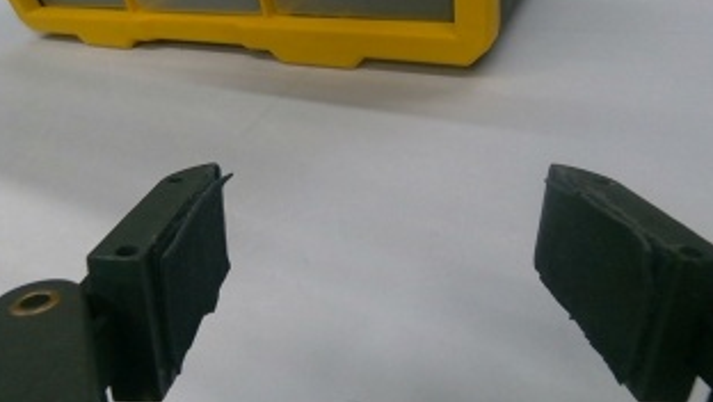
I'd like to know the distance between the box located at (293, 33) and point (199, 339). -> 18.6 centimeters
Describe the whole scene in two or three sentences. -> A dark two-fingered gripper is open over a plain white or light grey surface. At the top of the photo, part of a yellow-framed box with grey panels rests on the surface. The space between the gripper's fingers is empty.
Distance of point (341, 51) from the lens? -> 27.8 centimeters
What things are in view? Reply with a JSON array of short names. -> ["yellow-framed box", "left gripper finger", "right gripper finger", "white surface"]
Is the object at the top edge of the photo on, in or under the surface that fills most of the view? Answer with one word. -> On
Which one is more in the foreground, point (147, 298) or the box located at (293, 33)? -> Point (147, 298)
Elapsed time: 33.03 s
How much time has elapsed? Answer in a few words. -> 33.03 s
